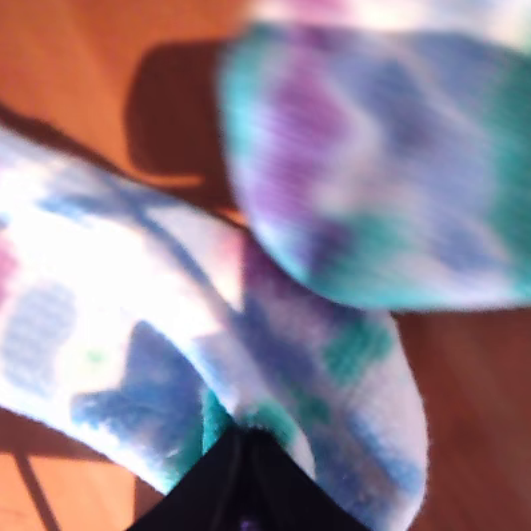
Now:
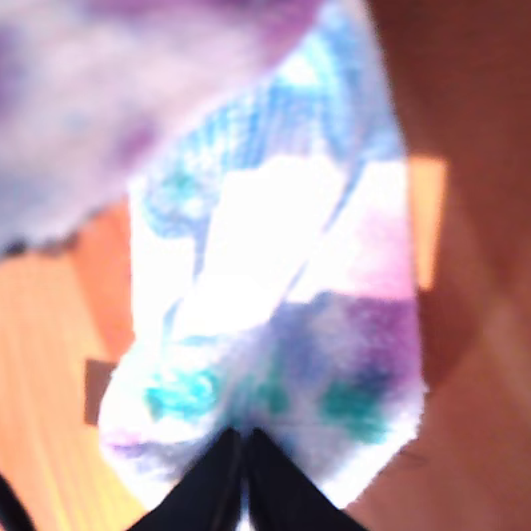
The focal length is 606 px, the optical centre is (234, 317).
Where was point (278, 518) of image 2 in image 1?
on the gripper
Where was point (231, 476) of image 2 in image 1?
on the gripper
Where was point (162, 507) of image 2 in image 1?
on the gripper
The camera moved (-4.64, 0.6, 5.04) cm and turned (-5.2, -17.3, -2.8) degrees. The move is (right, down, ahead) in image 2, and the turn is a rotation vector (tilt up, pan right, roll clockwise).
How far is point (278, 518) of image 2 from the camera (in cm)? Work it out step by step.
In image 1: it moves with the camera, so can't triangulate
Depth ≈ 9.2 cm
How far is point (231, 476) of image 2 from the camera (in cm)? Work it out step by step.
In image 1: it moves with the camera, so can't triangulate
Depth ≈ 10.6 cm
